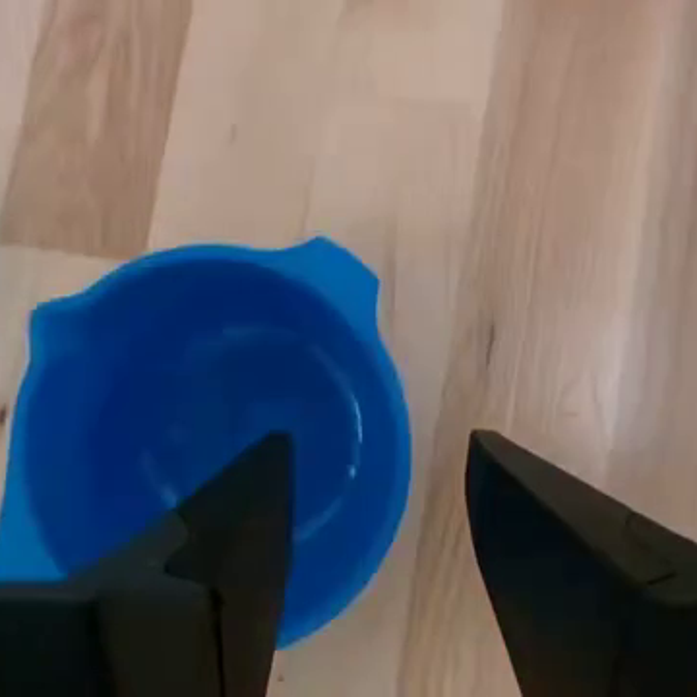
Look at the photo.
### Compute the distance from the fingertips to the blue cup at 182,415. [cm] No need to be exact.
Roughly 7cm

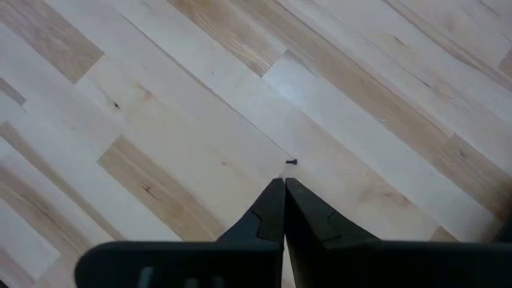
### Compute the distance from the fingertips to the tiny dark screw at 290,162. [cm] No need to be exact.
Roughly 15cm

